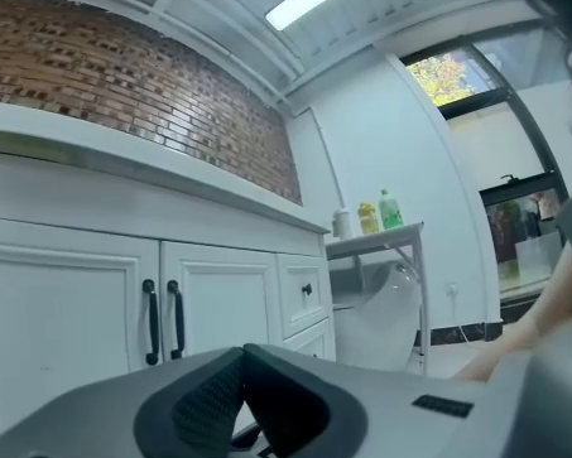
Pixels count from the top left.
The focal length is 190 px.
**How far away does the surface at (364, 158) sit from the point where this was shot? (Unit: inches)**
70.5 inches

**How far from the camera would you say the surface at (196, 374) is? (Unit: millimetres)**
61 millimetres

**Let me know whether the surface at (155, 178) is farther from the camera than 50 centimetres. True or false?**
false

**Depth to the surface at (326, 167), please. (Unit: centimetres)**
196.5 centimetres

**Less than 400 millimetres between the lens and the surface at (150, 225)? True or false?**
true

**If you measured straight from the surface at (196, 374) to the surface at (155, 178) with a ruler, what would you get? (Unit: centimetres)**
29.8 centimetres

